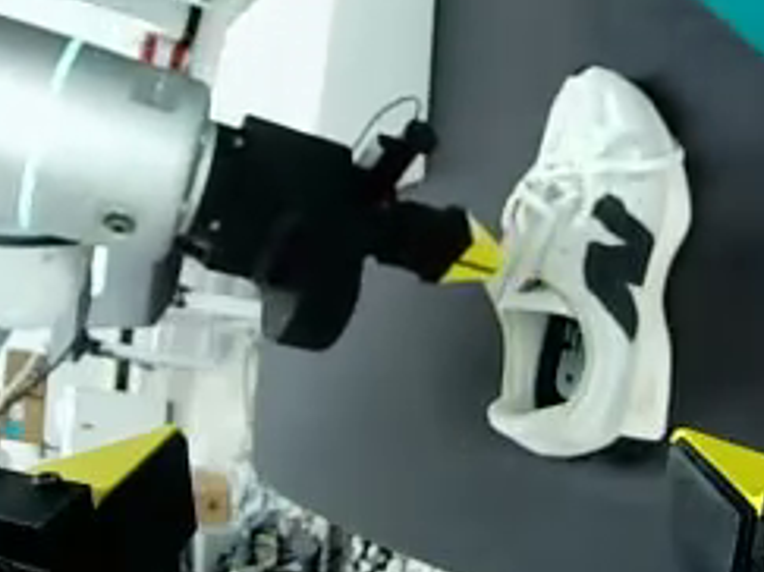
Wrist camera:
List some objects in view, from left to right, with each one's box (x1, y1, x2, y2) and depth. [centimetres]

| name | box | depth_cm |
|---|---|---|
| brown cardboard box | [0, 349, 47, 453] | 348.8 |
| white sneaker | [487, 69, 692, 456] | 43.0 |

